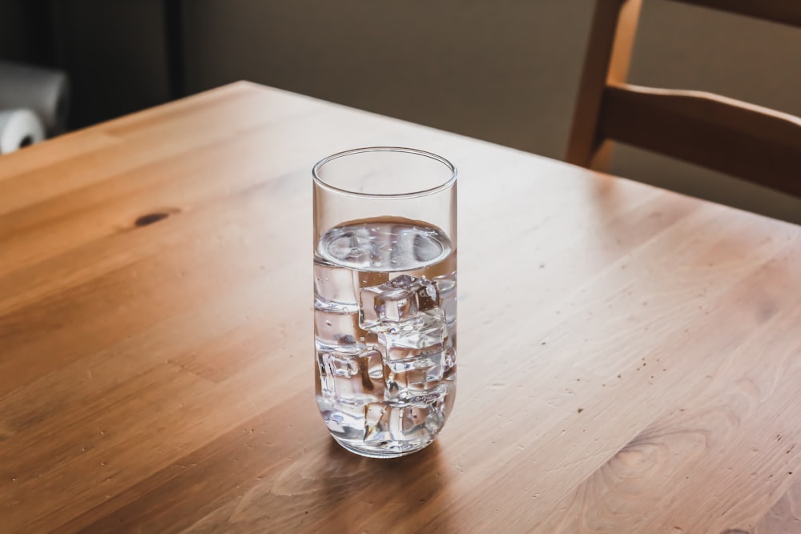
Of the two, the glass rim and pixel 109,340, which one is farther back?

Pixel 109,340.

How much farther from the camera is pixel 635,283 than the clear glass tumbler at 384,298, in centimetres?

21.7 cm.

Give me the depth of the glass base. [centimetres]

70.7 cm.

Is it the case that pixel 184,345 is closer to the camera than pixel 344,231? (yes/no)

No.

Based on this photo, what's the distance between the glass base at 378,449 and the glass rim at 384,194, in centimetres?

12.9 cm.

